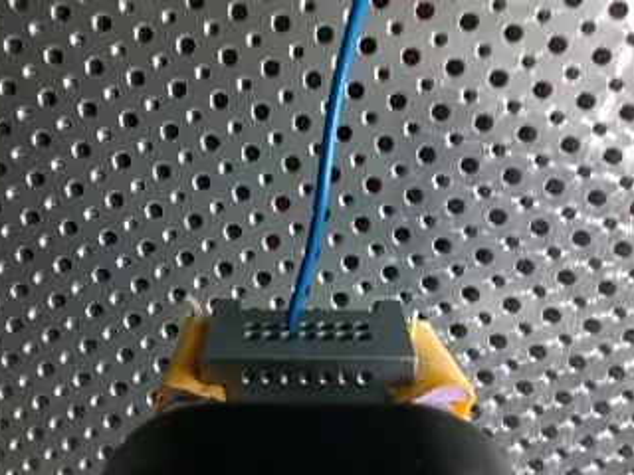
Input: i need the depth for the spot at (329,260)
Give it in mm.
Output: Along the camera's viewing axis, the spot at (329,260) is 294mm out.
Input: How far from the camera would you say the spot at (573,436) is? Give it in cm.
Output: The camera sees the spot at (573,436) at a depth of 30.8cm.
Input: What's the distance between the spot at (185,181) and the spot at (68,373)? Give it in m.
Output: The distance separating the spot at (185,181) and the spot at (68,373) is roughly 0.124m.
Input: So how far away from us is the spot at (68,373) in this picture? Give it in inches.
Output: Along the camera's viewing axis, the spot at (68,373) is 12.4in out.
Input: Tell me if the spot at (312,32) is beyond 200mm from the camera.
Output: Yes
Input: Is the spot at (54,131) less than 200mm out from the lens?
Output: No
